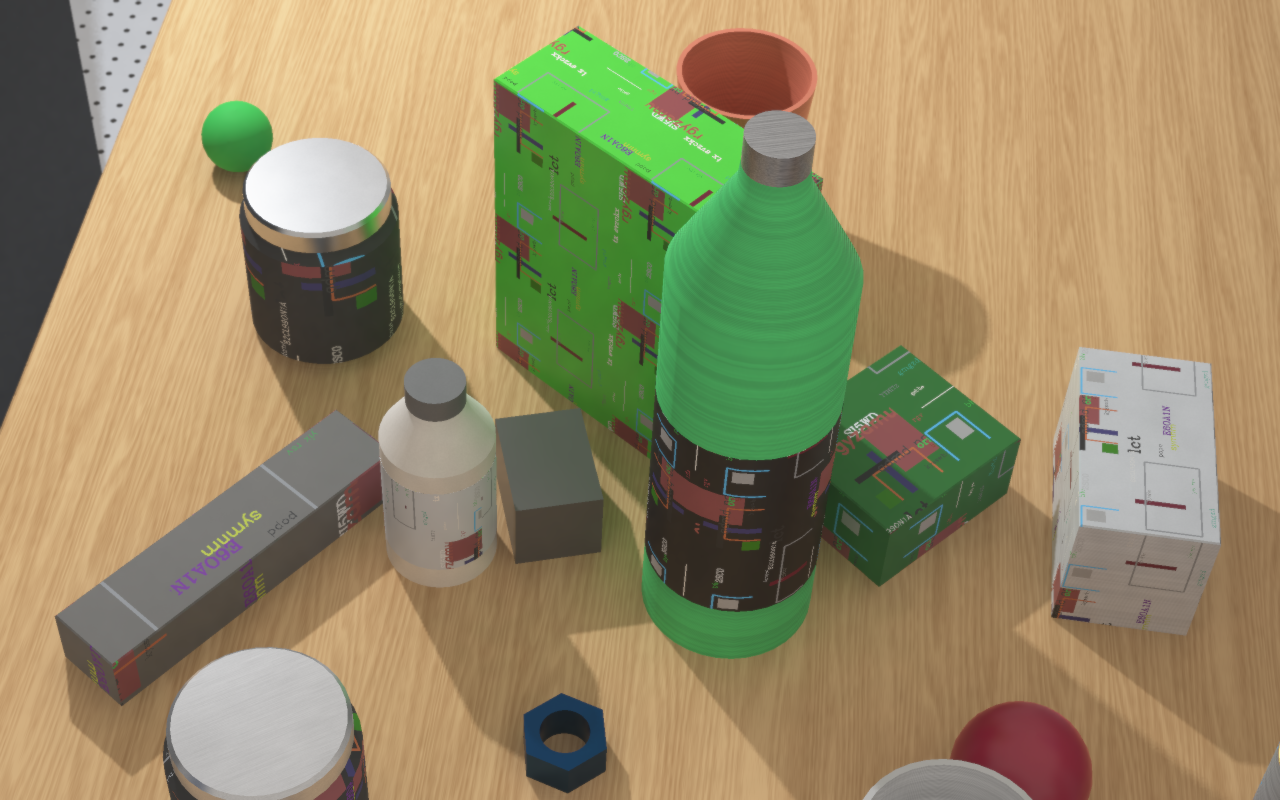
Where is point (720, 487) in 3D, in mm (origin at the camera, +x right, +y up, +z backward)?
(37, -40, -1004)

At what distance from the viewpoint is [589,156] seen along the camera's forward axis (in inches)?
42.18

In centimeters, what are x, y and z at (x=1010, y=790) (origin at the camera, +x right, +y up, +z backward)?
(16.5, -17.4, -97.0)

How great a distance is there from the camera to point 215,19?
1425mm

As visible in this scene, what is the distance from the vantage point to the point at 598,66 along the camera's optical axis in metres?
1.10

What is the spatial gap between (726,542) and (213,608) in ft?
0.85

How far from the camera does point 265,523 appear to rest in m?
1.10

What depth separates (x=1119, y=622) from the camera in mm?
1122

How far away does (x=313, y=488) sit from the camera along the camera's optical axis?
112.0cm

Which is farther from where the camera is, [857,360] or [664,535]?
[857,360]

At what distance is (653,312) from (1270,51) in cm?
56.8

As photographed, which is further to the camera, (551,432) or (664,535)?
(551,432)

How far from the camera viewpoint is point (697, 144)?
106.6cm

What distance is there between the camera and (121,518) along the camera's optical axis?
1146mm

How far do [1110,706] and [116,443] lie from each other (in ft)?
1.78

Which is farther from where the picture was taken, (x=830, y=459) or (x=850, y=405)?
(x=850, y=405)

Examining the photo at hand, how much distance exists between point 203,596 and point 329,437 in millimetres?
117
